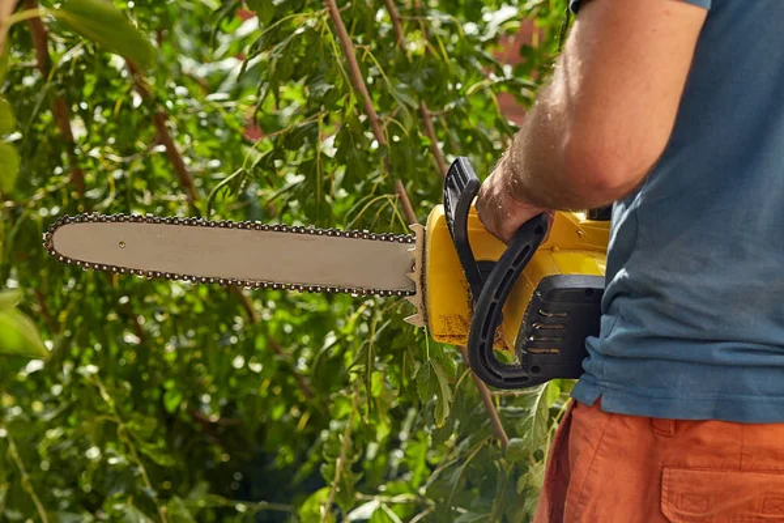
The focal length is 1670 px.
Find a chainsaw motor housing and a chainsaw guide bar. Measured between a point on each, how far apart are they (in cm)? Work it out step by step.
Chainsaw motor housing: at (512, 286), depth ≈ 172.4 cm
Chainsaw guide bar: at (242, 253), depth ≈ 183.0 cm
Gap across the image ≈ 29.0 cm
Depth gap = 183.0 - 172.4 = 10.6 cm
Distance = √(gap across the image² + depth gap²) = √(29.0² + 10.6²) = 30.9 cm
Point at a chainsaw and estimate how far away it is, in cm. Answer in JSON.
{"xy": [412, 267], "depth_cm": 181.6}
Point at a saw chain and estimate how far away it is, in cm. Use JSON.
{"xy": [226, 226], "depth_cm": 181.2}
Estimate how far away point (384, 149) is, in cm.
221.4
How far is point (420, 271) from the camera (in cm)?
179.1
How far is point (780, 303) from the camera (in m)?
1.518
